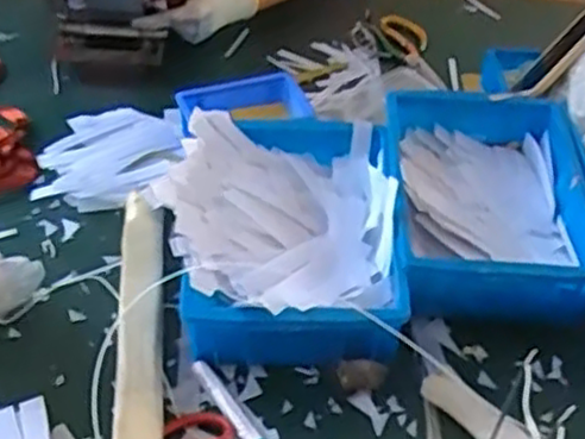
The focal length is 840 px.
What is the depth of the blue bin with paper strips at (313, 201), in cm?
83.8
